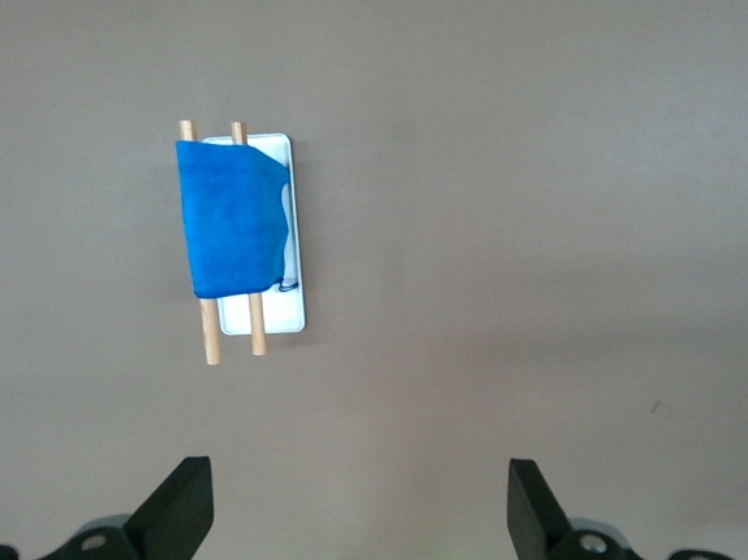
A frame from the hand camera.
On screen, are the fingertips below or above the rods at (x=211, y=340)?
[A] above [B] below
[B]
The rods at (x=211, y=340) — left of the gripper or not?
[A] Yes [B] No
[A]
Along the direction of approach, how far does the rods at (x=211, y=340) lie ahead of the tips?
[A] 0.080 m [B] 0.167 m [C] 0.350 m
[C]
